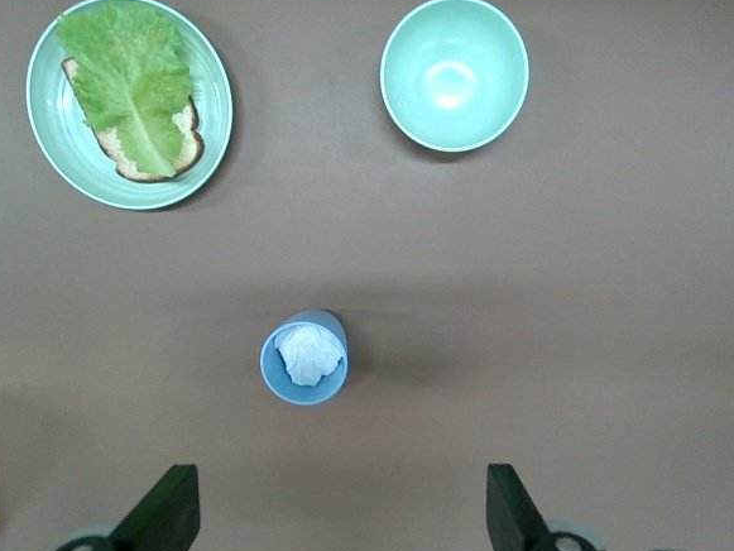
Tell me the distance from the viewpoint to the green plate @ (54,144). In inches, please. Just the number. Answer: 19.5
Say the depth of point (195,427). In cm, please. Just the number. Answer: 56.3
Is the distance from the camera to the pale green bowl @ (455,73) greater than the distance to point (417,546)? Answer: No.
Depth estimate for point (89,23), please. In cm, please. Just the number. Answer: 46.5
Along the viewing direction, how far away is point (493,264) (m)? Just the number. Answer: 0.527
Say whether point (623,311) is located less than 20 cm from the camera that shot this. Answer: No.
